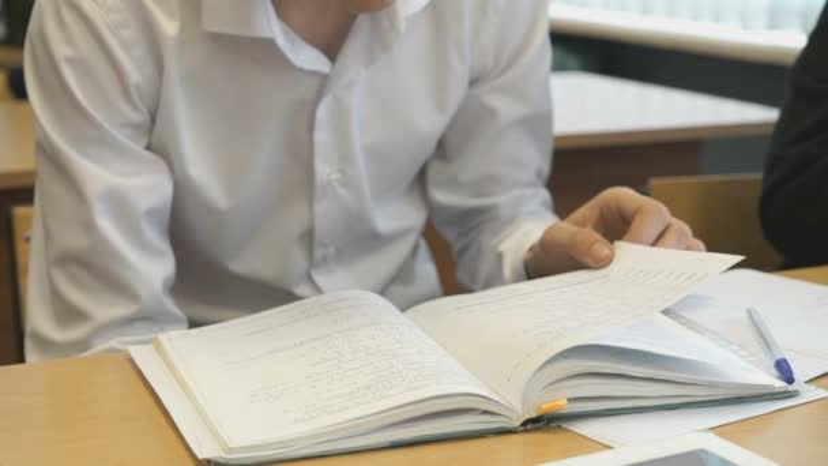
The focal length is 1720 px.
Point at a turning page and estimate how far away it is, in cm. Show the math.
Pixel: (560, 311)
Edges: (443, 346), (737, 256)
Size in pixels = sqrt((737 - 443)^2 + (346 - 256)^2) = 307 px
Physical size: about 21.4 cm
Depth = focal length * physical size / size in pixels = 1720 * 21.4 / 307 = 119.9 cm
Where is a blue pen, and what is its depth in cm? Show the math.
Pixel: (772, 348)
Edges: (749, 308), (791, 383)
Size in pixels = sqrt((791 - 749)^2 + (383 - 308)^2) = 86 px
Physical size: about 5.8 cm
Depth = focal length * physical size / size in pixels = 1720 * 5.8 / 86 = 116.0 cm
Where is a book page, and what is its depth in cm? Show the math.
Pixel: (313, 368)
Edges: (180, 376), (458, 363)
Size in pixels = sqrt((458 - 180)^2 + (376 - 363)^2) = 278 px
Physical size: about 18.0 cm
Depth = focal length * physical size / size in pixels = 1720 * 18.0 / 278 = 111.4 cm
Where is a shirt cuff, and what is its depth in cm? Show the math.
Pixel: (520, 247)
Edges: (503, 278), (538, 218)
Size in pixels = sqrt((538 - 503)^2 + (278 - 218)^2) = 69 px
Physical size: about 6.1 cm
Depth = focal length * physical size / size in pixels = 1720 * 6.1 / 69 = 152.1 cm
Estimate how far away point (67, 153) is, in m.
1.331
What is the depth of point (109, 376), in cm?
116.1
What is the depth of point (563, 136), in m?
2.077
